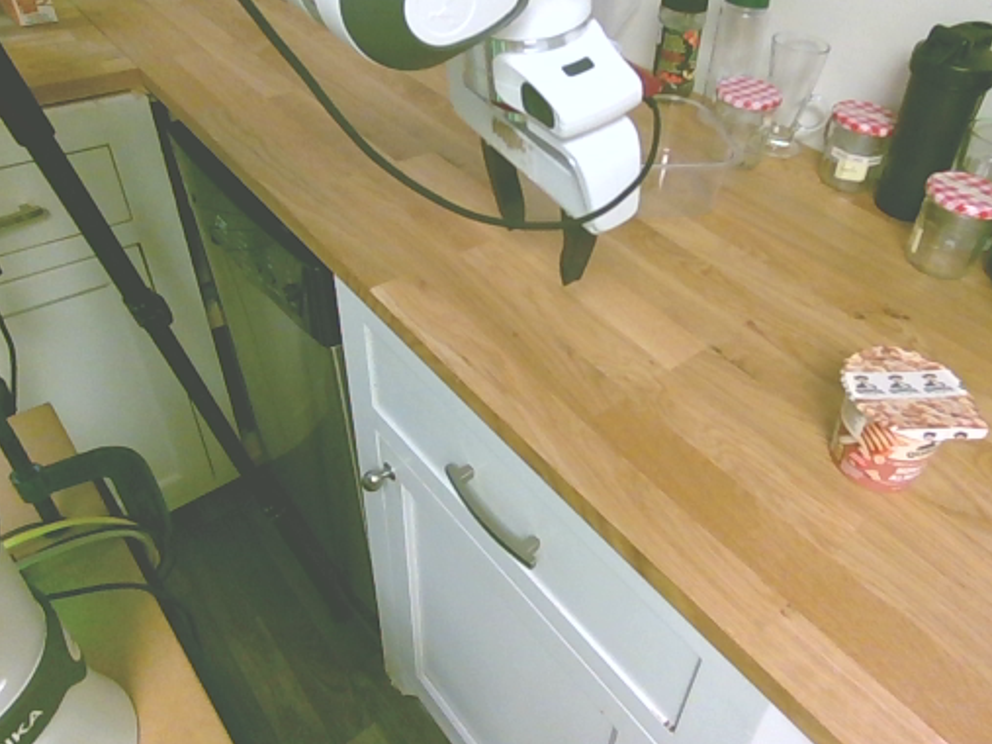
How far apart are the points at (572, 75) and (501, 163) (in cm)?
16.2
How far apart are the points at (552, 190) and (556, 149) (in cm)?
3.6
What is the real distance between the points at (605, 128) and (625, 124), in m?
0.01
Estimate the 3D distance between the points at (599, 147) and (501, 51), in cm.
8.4
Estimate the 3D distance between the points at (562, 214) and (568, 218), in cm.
0.8
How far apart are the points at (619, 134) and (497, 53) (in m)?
0.09
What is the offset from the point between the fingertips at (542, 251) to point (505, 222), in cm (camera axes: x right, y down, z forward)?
-3.3, -2.6, 0.9
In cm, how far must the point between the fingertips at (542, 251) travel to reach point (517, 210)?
4.4
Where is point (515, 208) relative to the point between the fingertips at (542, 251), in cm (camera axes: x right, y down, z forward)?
-2.4, -3.8, 0.7
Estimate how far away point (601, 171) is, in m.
0.49
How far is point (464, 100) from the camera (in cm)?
60.1
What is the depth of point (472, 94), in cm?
58.5
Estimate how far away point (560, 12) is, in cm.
46.5
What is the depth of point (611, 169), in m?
0.49
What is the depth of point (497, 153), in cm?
61.3
